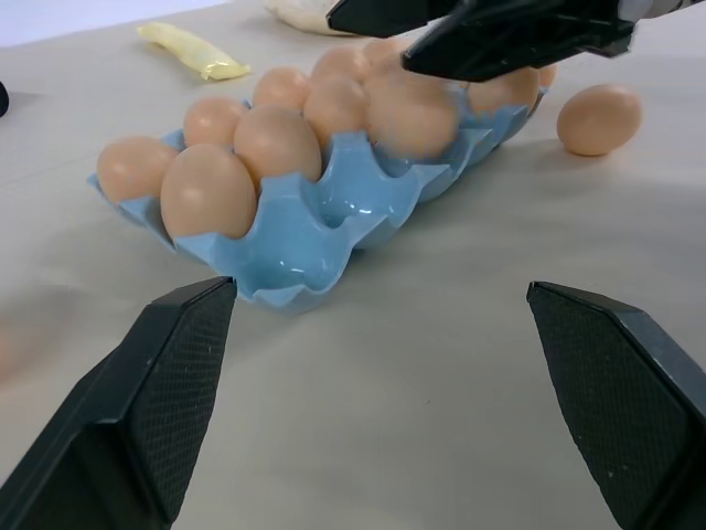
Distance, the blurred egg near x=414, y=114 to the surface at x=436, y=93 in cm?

1.5cm

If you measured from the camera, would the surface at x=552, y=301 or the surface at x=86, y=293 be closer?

the surface at x=552, y=301

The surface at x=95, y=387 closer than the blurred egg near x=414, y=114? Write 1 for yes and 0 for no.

1

